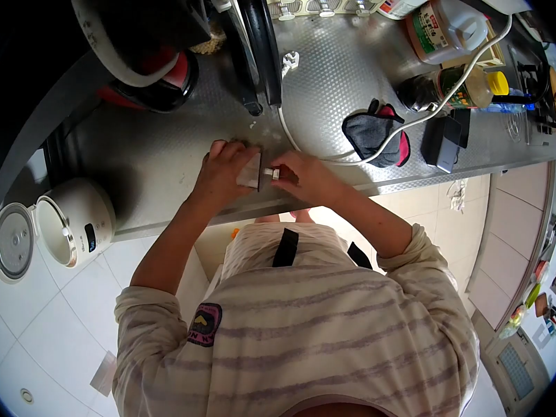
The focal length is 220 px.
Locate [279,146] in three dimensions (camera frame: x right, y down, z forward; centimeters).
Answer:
(0.4, -12.3, 41.6)

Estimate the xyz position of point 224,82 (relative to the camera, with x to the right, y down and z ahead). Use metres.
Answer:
(-0.107, -0.259, 0.376)

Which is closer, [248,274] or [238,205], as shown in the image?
[248,274]

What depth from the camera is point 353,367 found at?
0.497 ft

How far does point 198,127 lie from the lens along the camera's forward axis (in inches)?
16.10

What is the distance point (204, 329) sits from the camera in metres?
0.190

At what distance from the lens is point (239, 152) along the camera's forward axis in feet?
1.144

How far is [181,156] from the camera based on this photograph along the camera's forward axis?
1.404 ft

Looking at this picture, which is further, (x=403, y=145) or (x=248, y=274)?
(x=403, y=145)

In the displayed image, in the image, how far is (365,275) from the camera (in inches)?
9.68

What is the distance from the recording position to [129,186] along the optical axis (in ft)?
1.469

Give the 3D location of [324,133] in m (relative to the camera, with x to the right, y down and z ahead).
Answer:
(0.169, -0.272, 0.734)

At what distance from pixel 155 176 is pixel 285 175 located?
1.010 ft

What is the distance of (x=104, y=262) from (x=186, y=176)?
1.744 feet

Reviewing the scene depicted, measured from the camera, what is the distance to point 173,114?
0.395 meters

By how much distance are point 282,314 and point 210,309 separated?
86mm

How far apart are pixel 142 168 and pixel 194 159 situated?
143 millimetres

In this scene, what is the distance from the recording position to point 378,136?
379mm

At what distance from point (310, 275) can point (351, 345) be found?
104 millimetres

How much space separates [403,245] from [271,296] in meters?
0.227
